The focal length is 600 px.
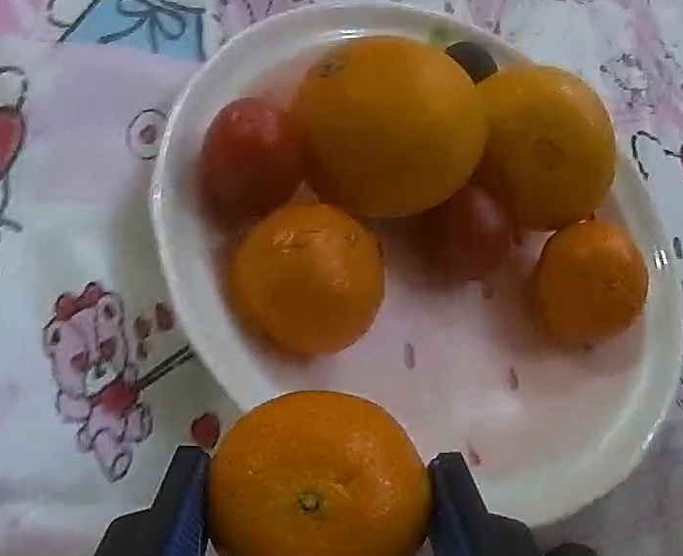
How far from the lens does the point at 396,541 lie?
10.1 centimetres

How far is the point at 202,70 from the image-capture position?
0.601 ft

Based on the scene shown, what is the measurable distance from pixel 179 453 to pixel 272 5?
18.2cm

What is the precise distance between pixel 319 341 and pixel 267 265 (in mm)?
26

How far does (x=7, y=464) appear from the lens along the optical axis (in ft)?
0.426

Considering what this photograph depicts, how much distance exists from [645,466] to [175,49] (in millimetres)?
233

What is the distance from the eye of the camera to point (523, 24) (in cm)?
27.1

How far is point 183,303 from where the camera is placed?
14.9cm

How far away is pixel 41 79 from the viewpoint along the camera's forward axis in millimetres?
171

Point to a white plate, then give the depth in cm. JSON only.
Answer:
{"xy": [625, 431], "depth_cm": 18.3}

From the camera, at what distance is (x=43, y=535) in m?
0.128

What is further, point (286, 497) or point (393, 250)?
point (393, 250)

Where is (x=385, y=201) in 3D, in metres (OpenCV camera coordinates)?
(0.013, -0.023, 0.179)

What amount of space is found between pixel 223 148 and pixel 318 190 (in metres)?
0.033

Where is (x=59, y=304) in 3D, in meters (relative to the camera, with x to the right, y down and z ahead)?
(-0.080, 0.007, 0.157)

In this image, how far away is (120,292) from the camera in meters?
0.164

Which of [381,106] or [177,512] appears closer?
[177,512]

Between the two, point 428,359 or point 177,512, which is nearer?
point 177,512

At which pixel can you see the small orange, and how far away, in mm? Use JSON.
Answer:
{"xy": [591, 279], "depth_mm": 191}
